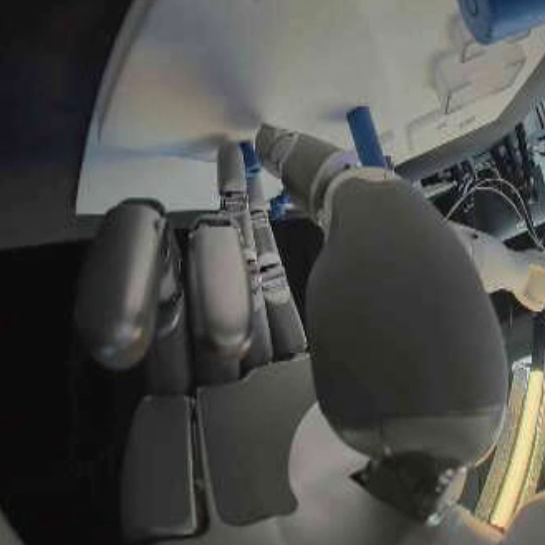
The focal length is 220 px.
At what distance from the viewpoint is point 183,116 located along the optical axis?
0.357 feet

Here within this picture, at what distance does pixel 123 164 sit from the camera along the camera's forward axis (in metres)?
0.130

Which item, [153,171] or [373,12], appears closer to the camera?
[373,12]

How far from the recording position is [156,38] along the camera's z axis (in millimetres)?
61

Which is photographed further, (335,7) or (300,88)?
(300,88)

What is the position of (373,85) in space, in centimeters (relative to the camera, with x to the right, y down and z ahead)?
(6.5, -9.9, 11.6)

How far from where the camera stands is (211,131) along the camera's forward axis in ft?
0.429

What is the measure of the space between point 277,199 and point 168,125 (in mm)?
191

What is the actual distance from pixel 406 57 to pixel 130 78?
5.92 inches

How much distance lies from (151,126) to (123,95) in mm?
28

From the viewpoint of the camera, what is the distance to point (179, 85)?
3.43 inches

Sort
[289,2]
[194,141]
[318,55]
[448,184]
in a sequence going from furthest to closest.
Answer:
[448,184], [194,141], [318,55], [289,2]

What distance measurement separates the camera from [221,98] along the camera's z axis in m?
0.105

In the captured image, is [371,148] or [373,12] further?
[371,148]

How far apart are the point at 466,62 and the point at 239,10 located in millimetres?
136

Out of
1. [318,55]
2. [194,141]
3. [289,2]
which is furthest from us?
[194,141]

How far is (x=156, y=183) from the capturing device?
0.171 m

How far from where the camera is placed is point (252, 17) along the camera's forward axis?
6.3cm

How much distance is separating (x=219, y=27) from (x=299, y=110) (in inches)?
3.07

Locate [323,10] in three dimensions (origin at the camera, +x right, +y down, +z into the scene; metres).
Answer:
(0.018, -0.086, 0.064)

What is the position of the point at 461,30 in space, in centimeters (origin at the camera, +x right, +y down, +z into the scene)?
(10.3, -10.7, 6.3)

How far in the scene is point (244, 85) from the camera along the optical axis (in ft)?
0.328

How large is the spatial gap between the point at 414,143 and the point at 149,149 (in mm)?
288
